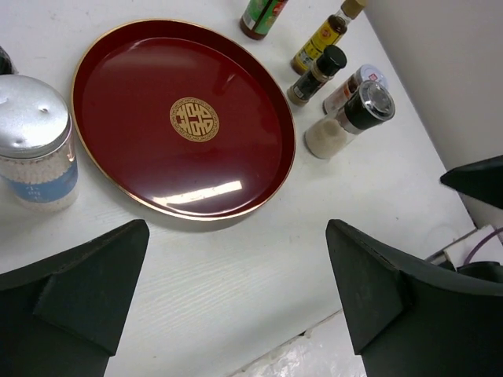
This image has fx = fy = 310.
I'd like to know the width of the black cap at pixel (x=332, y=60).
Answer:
The physical width of the black cap at pixel (x=332, y=60) comes out to 0.043 metres.
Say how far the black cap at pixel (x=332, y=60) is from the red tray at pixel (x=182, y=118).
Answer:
Going straight from the black cap at pixel (x=332, y=60) to the red tray at pixel (x=182, y=118) covers 0.229 metres.
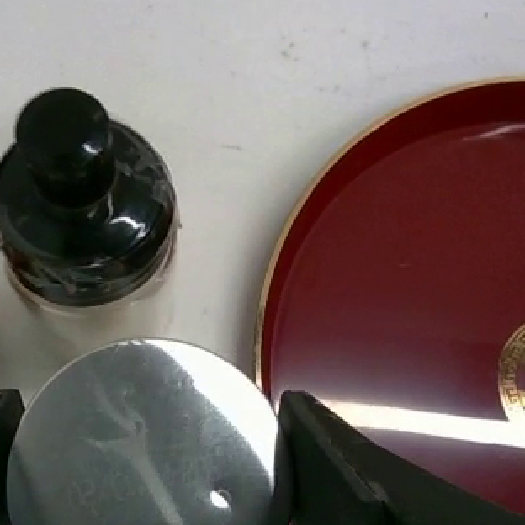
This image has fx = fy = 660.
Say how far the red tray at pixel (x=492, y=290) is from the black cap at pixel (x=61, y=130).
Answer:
Going straight from the red tray at pixel (x=492, y=290) to the black cap at pixel (x=61, y=130) covers 0.233 metres.
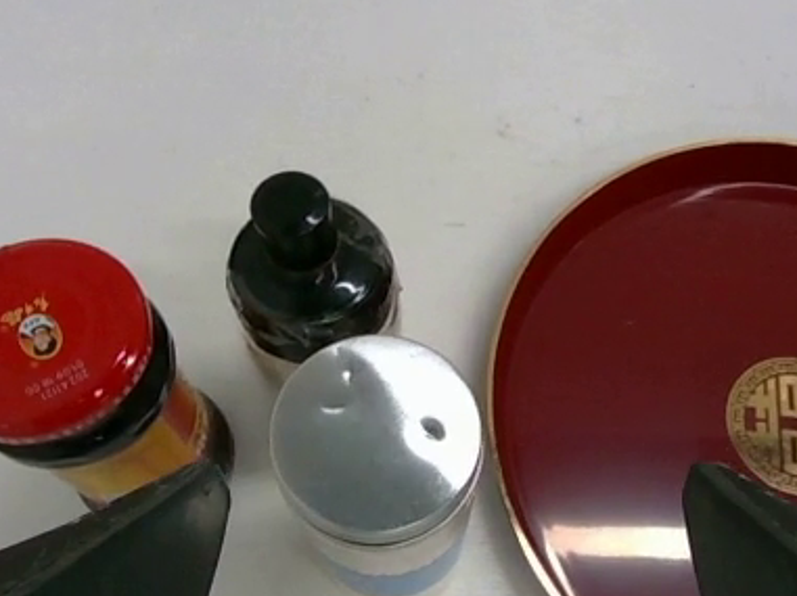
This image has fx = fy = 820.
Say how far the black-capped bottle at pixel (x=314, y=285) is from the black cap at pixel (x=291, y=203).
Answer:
Going straight from the black-capped bottle at pixel (x=314, y=285) to the black cap at pixel (x=291, y=203) covers 0.031 metres.
